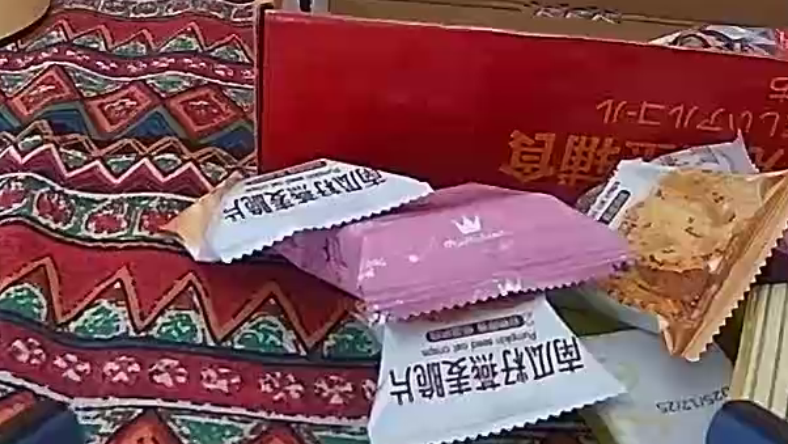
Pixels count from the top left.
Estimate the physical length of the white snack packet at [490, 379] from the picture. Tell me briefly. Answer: It measures roughly 2.1 inches.
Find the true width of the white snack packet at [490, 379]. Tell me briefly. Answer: Just about 1.3 inches.
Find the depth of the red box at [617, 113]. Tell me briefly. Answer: Maybe 13.1 inches.
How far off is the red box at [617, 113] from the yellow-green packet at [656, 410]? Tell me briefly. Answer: roughly 5.0 inches
